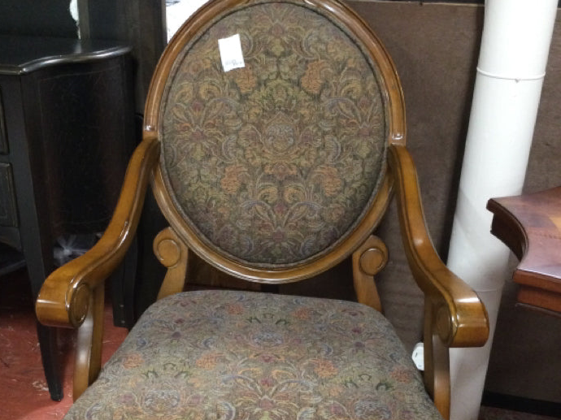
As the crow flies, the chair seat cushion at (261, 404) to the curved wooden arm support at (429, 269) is 36 cm.
